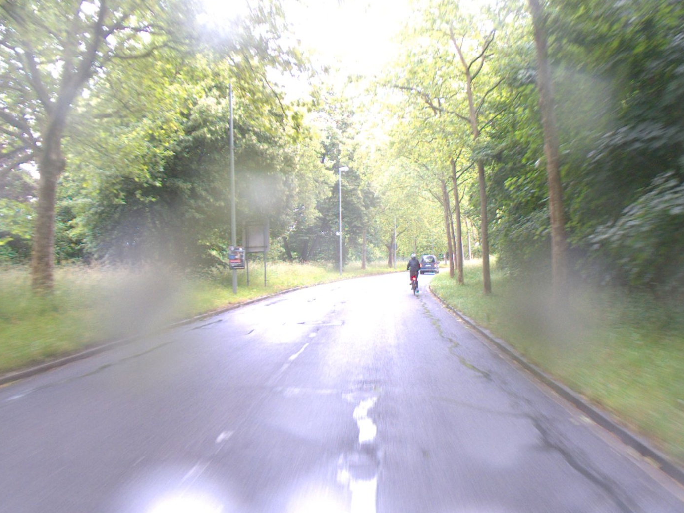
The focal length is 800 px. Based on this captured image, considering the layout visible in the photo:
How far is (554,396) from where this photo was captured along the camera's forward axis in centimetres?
915

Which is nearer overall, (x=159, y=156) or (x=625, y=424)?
(x=625, y=424)

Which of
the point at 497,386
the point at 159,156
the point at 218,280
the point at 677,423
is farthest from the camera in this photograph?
the point at 218,280

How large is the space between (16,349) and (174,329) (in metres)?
6.36

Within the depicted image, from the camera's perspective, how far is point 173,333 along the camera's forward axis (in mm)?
18522

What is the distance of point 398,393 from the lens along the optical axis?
9.26m

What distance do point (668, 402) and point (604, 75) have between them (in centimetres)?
939

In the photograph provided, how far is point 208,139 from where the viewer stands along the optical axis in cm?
3535

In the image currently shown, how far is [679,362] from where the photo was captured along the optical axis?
28.1 feet

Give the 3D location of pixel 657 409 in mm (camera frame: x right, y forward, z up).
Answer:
(2835, 7023, -1306)

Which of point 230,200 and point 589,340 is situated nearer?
point 589,340

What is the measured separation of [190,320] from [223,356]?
7.78m

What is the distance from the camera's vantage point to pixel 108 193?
35396 millimetres

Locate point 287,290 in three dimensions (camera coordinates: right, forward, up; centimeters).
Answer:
(-269, 4029, -163)

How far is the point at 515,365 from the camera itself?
11943mm

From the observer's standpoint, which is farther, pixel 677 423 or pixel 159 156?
pixel 159 156

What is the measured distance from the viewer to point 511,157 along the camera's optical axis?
25.9 metres

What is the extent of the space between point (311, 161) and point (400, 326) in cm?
4237

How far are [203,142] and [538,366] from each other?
2723 cm

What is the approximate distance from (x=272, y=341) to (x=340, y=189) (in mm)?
51441

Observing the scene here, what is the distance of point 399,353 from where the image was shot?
43.7ft

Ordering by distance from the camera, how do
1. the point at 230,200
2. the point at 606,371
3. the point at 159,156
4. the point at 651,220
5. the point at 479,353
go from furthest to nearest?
the point at 230,200 > the point at 159,156 > the point at 479,353 > the point at 651,220 > the point at 606,371

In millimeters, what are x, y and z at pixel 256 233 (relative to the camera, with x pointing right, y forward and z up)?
(-4070, 38802, 1049)
